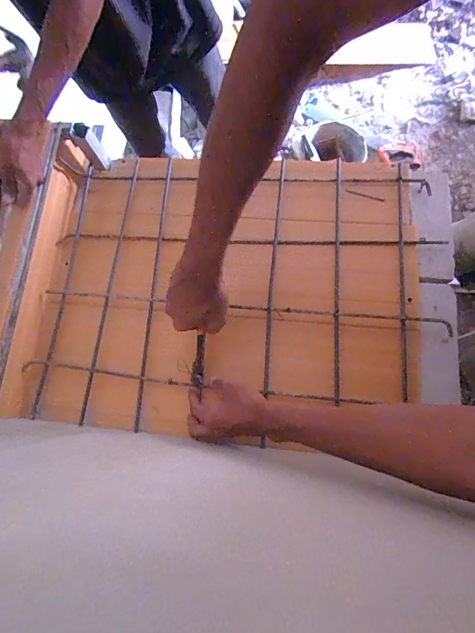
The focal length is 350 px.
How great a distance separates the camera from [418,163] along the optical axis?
4.944ft

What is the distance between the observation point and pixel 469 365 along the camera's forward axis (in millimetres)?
742

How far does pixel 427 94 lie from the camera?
5.337ft

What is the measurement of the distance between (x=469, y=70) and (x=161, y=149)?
4.999 ft

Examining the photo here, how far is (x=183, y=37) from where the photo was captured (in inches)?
29.91

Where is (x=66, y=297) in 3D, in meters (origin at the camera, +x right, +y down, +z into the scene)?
(-0.322, -0.036, 0.664)

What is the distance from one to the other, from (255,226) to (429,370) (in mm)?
399

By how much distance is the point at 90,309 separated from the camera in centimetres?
68.3

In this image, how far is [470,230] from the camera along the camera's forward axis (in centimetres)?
72.6

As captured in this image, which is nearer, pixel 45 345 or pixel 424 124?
pixel 45 345

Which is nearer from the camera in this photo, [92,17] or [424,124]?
[92,17]

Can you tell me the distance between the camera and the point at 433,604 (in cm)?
24.9

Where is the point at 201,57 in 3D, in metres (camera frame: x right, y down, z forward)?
(-0.083, -0.608, 0.828)

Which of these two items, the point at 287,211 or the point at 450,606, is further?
the point at 287,211

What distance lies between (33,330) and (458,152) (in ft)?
5.73

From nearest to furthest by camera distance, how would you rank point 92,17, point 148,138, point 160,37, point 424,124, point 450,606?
point 450,606
point 92,17
point 160,37
point 148,138
point 424,124

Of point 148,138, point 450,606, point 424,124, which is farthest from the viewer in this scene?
point 424,124

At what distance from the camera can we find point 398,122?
1.59 metres

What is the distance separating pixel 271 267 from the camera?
2.163 ft

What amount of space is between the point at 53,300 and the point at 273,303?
0.42 metres

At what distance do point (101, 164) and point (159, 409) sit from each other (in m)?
0.51

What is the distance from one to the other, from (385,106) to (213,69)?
109.1 centimetres

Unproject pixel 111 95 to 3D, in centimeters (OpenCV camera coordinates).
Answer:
(-31.9, -55.7, 89.3)
